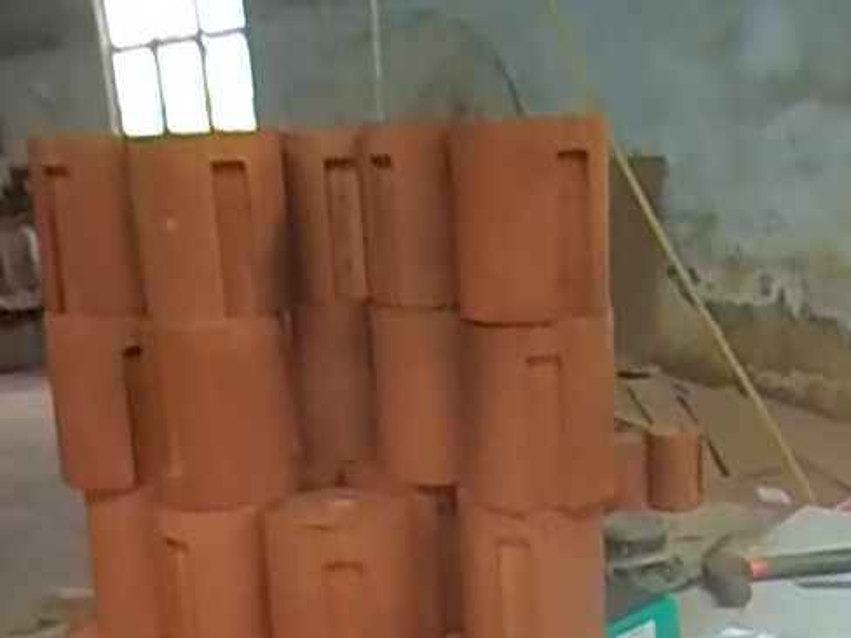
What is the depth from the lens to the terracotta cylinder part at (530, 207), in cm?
57.3
